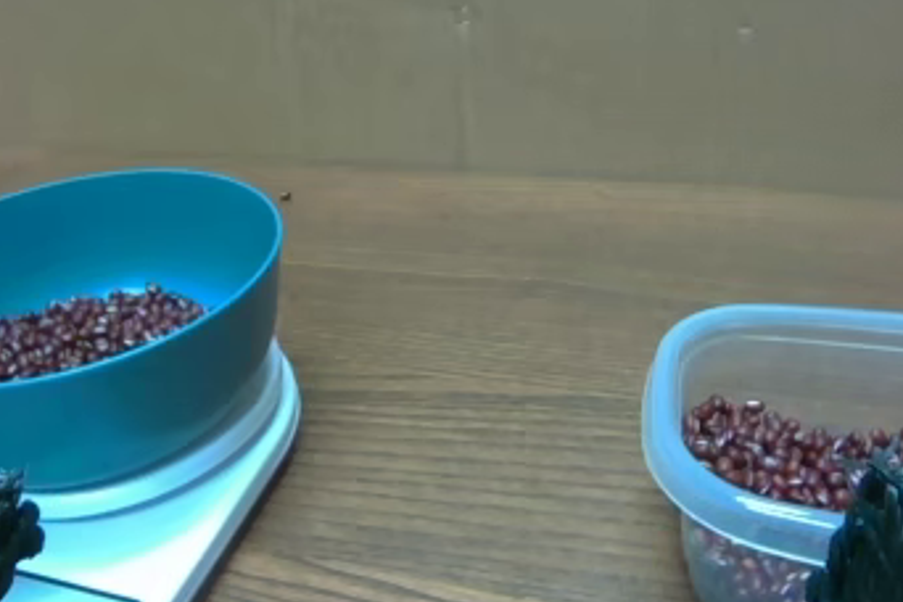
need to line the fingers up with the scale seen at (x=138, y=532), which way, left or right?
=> Left
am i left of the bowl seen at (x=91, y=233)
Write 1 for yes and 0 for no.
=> 0
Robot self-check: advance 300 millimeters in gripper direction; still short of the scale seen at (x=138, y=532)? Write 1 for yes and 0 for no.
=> 0
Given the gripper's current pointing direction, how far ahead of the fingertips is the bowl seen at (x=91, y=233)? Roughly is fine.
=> 29 centimeters
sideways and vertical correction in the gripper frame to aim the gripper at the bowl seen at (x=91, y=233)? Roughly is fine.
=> Left 17 centimeters and down 11 centimeters
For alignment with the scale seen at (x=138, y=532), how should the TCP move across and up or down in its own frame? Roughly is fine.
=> Left 11 centimeters and down 17 centimeters
